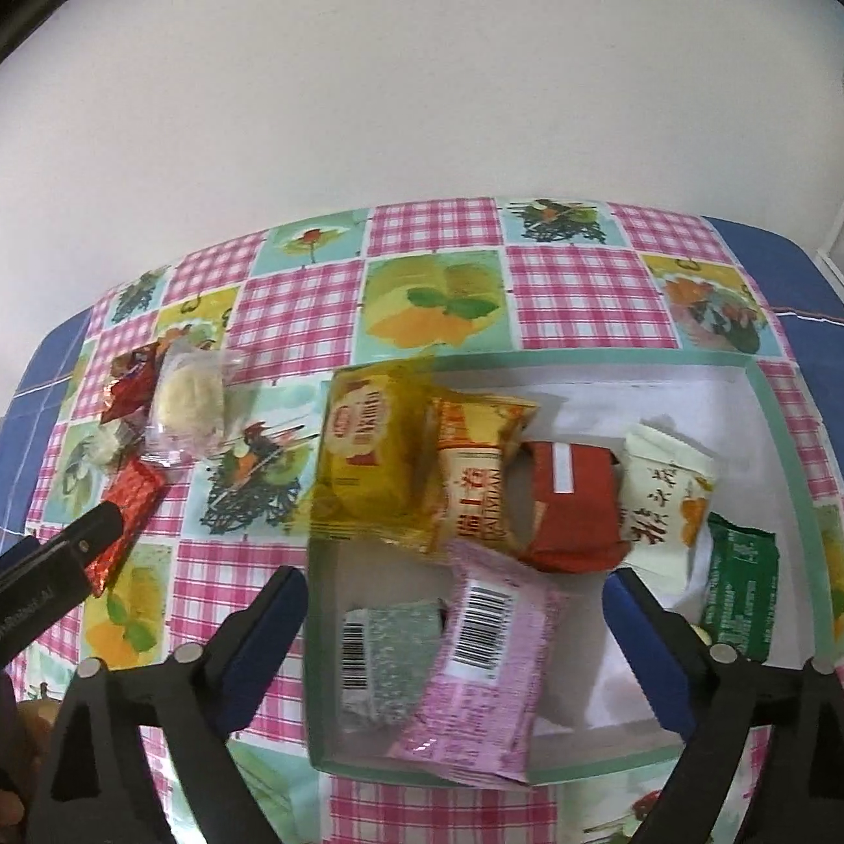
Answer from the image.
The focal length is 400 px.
Q1. narrower than 70 mm, the yellow snack located at column 370, row 482?
A1. yes

Q2. How far back from the lens is the white tray located at column 597, row 725 in mm? A rough figure will do. Digits only.
A2. 163

Q3. Camera-to-green packet located at column 744, row 558 range in mm? A rough figure will do. Digits only.
A3. 166

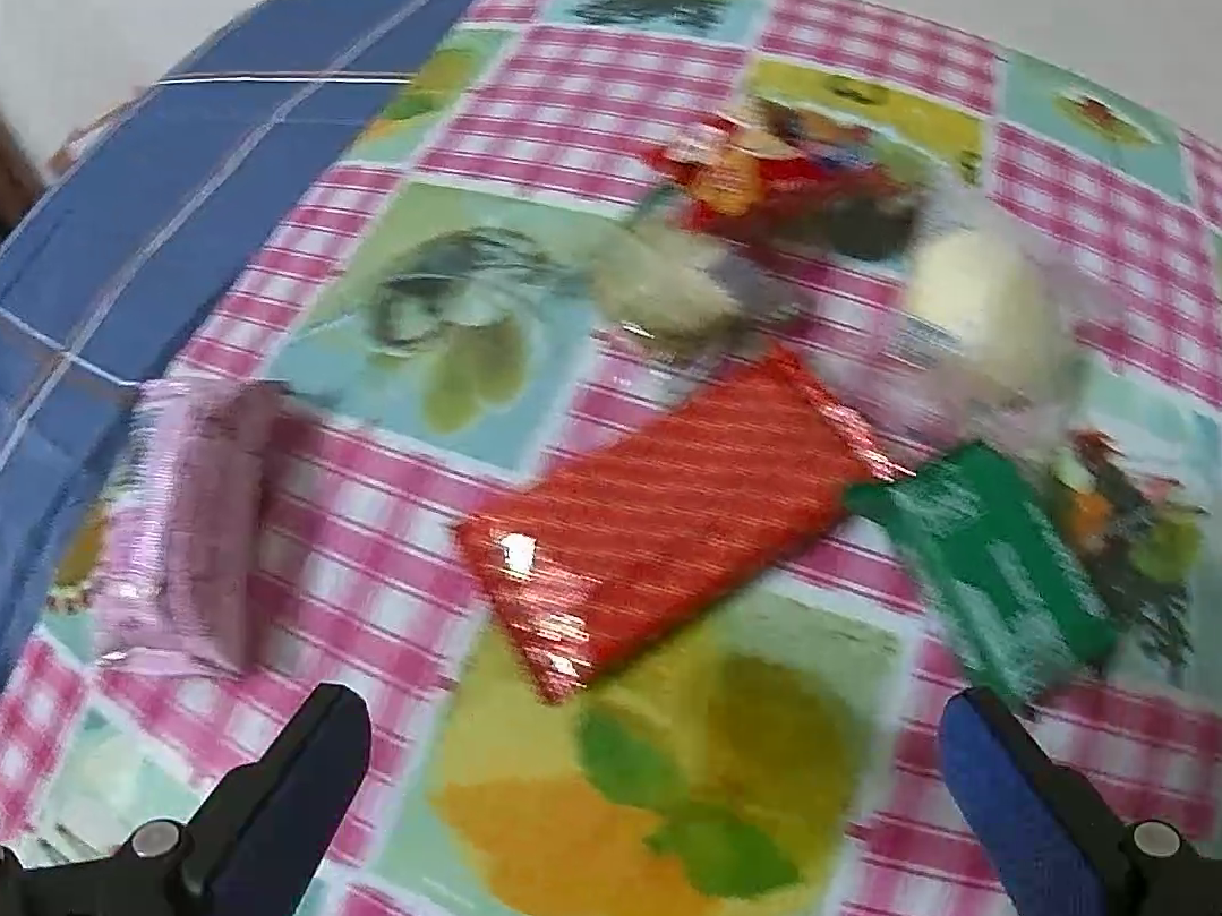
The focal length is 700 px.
Q4. narrower than 90 mm, the red checked packet located at column 594, row 558?
A4. yes

Q5. How far back from the lens is the red checked packet located at column 594, row 558 in mm? A rough figure will do. Digits only.
A5. 185

Q6. Camera-to-pink snack packet located at column 178, row 548 range in mm? A rough figure will do. Digits only.
A6. 167

